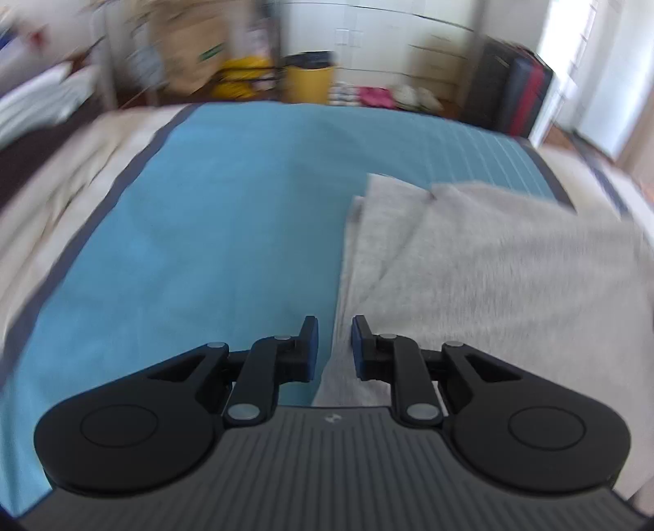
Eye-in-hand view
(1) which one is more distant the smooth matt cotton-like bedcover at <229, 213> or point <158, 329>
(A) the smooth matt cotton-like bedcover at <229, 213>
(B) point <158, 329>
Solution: A
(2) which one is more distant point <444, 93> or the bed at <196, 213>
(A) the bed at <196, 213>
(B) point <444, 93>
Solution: B
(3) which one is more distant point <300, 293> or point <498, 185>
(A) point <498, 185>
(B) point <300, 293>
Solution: A
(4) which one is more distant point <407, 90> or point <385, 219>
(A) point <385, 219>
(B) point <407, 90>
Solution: B
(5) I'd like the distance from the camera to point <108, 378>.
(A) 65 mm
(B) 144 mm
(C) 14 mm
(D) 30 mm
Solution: B
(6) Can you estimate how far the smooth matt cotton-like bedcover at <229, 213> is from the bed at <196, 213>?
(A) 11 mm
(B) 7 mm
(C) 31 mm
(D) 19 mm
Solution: C
